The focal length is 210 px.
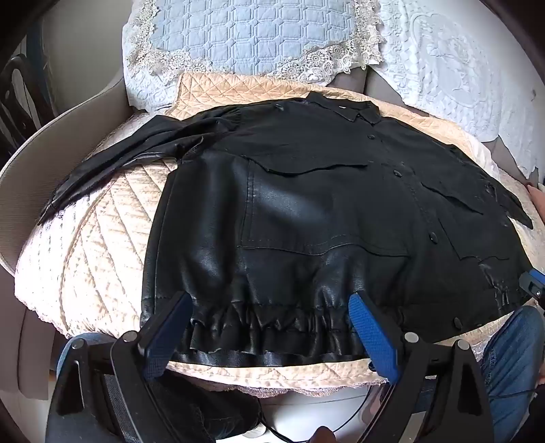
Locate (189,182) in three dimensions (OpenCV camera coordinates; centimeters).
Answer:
(-8.2, -5.3, 20.0)

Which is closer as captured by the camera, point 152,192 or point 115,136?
point 152,192

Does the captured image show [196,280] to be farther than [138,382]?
Yes

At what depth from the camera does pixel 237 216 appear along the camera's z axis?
18.7cm

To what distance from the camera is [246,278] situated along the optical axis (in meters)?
0.15

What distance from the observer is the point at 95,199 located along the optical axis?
20.6 centimetres

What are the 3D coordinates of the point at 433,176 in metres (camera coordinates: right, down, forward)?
(0.316, -0.111, 0.299)

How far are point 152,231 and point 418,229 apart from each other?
0.26 m

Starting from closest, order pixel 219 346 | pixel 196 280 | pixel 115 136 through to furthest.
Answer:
pixel 219 346 < pixel 196 280 < pixel 115 136

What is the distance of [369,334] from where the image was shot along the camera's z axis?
0.262 ft

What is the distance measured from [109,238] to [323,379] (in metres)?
0.24

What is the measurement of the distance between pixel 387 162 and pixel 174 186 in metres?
0.31

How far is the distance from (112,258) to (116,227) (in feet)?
0.13

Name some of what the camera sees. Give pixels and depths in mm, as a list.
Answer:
- quilted beige cover (102, 259): 160 mm

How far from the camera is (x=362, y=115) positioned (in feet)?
1.28

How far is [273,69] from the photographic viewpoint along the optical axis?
0.41m

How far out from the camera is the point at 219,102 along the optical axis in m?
0.42

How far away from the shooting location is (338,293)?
137mm
